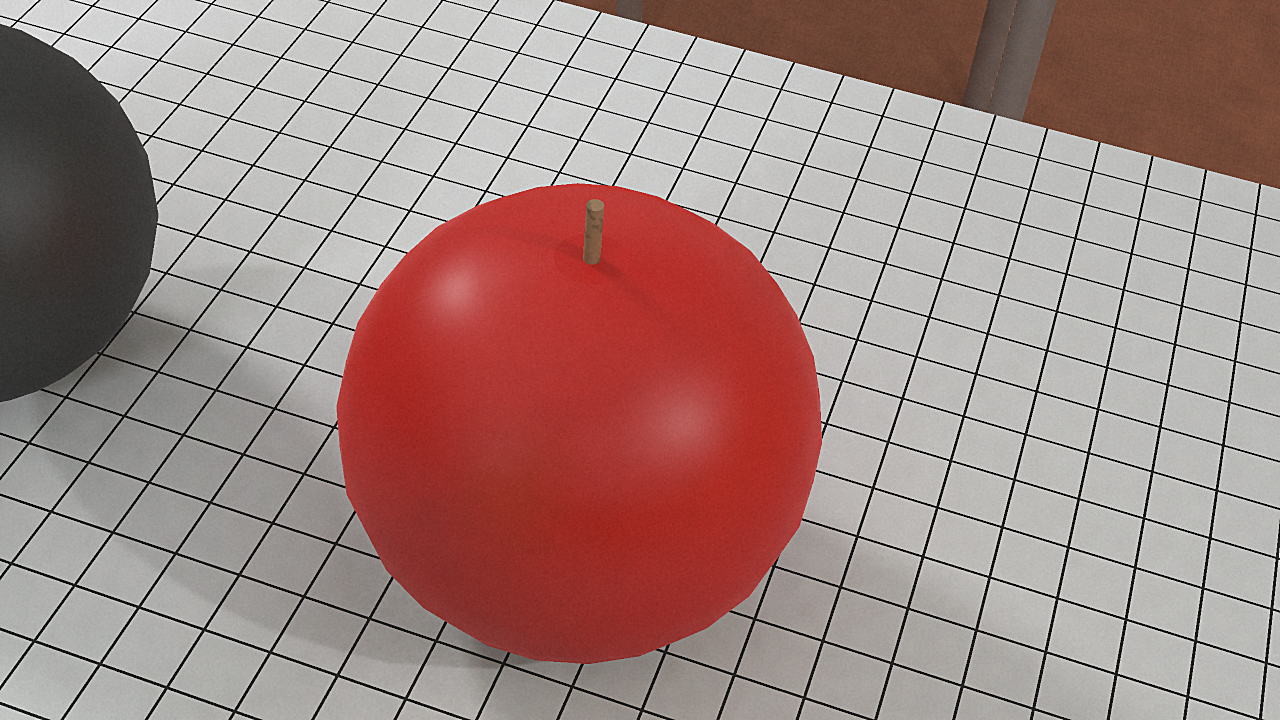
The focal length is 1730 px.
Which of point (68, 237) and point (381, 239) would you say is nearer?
point (68, 237)

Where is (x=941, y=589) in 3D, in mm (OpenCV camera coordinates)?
(52, 40, 299)

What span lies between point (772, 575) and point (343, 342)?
9.5 centimetres

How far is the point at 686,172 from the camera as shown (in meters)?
0.37

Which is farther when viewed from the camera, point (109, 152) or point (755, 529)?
point (109, 152)

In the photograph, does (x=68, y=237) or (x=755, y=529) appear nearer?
(x=755, y=529)

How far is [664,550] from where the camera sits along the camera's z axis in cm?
24.2

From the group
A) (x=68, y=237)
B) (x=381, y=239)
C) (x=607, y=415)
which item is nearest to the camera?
(x=607, y=415)

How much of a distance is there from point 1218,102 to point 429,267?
1.76 m

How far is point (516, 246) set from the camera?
0.25 m

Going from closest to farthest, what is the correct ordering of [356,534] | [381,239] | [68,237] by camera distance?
1. [68,237]
2. [356,534]
3. [381,239]

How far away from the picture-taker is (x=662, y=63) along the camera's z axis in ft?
1.31

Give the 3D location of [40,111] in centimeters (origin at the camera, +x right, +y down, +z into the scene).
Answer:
(-9.6, -4.0, 27.8)

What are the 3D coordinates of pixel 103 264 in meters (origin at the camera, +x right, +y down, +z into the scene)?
(-0.089, -0.016, 0.286)

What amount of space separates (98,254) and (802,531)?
12.9cm

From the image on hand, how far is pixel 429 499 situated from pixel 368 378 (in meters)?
0.02

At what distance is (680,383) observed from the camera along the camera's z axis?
0.24 m

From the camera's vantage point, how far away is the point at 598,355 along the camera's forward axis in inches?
9.41

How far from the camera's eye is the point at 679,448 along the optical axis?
240 millimetres

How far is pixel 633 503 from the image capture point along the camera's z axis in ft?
0.78

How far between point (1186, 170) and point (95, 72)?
0.24 meters

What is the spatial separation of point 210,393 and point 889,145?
15.9cm

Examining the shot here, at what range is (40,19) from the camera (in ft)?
1.29
